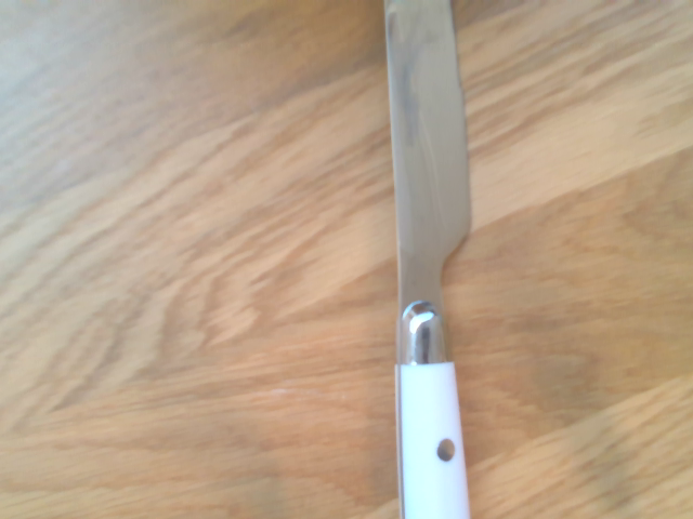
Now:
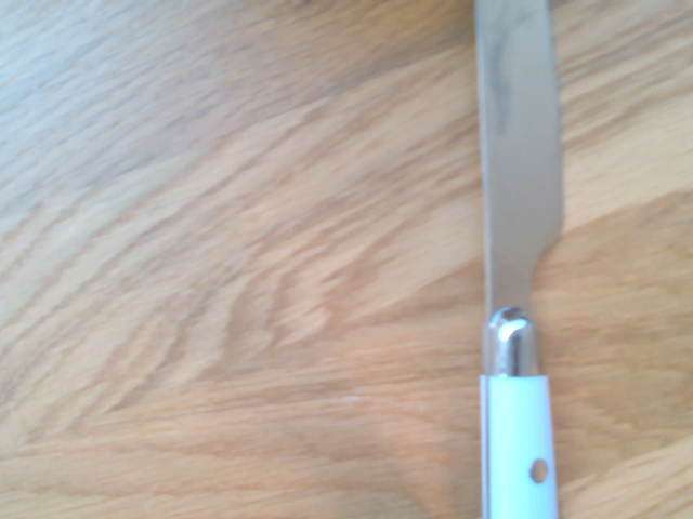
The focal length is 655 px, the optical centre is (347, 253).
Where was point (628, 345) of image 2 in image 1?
[532, 334]
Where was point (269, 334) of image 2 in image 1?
[201, 334]
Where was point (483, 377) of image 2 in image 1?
[396, 367]
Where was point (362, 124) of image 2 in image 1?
[285, 139]
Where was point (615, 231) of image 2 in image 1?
[517, 230]
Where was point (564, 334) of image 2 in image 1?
[474, 325]
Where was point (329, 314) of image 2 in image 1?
[257, 313]
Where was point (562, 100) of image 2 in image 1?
[467, 112]
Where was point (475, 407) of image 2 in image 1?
[395, 395]
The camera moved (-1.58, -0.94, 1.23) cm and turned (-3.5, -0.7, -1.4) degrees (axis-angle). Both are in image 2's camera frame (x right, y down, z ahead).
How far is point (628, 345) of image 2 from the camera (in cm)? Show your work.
In image 1: (532, 334)
Lens distortion: small
With the camera's turn undone = (532, 334) rotated by (3.5, 0.7, 1.4) degrees = (538, 298)
Disparity in x = 538 − 628 = -90 px
Pixels from centre = 538 − 347 = 191 px
Depth = (focal length × move right − pixels from centre × move ahead) / disparity = (655 × (-1.58) − 191 × 1.23) / (-90) = (-1034.9 − 234.93) / (-90) = -1269.83 / (-90) = 14.1 cm
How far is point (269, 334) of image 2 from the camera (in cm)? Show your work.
In image 1: (201, 334)
Lens distortion: small
With the camera's turn undone = (201, 334) rotated by (3.5, 0.7, 1.4) degrees = (209, 290)
Disparity in x = 209 − 269 = -60 px
Pixels from centre = 209 − 347 = -138 px
Depth = (focal length × move right − pixels from centre × move ahead) / disparity = (655 × (-1.58) − (-138) × 1.23) / (-60) = (-1034.9 − (-169.74)) / (-60) = -865.16 / (-60) = 14.4 cm
